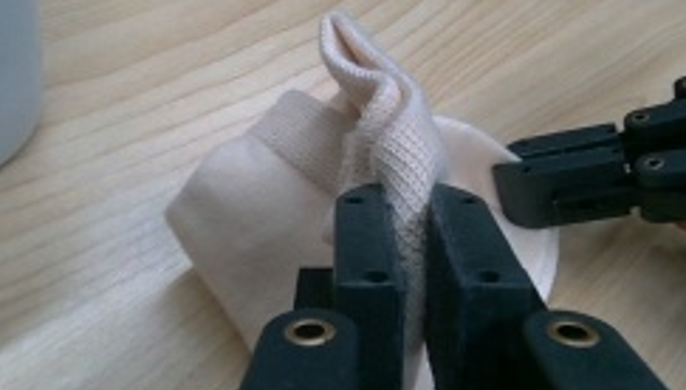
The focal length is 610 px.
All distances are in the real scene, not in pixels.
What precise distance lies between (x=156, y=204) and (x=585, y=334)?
0.448 feet

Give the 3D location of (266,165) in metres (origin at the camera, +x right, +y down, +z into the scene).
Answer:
(-0.017, -0.007, 0.135)

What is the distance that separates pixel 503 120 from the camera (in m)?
0.240

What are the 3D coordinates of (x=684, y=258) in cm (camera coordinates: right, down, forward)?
(12.9, 2.4, 22.9)

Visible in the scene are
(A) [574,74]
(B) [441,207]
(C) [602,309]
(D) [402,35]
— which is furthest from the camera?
(A) [574,74]

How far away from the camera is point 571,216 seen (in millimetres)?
190

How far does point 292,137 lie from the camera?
0.458 feet

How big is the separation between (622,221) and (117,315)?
0.591 feet

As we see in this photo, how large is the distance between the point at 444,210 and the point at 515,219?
10.9 cm

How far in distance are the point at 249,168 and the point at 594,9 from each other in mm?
241

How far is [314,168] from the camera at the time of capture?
5.39 inches

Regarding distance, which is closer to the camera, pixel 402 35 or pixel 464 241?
pixel 464 241

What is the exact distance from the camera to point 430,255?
95mm

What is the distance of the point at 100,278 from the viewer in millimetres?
161

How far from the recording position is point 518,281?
0.244 feet

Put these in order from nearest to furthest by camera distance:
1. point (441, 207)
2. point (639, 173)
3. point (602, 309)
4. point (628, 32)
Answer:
point (441, 207) → point (639, 173) → point (602, 309) → point (628, 32)

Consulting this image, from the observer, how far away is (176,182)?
182 mm

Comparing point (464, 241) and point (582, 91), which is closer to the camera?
point (464, 241)

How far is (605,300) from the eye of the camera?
0.206m

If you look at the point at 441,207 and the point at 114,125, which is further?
the point at 114,125

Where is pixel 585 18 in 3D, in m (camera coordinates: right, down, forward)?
(0.119, -0.086, 0.299)

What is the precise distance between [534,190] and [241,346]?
9.9 cm

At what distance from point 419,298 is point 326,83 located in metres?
0.139
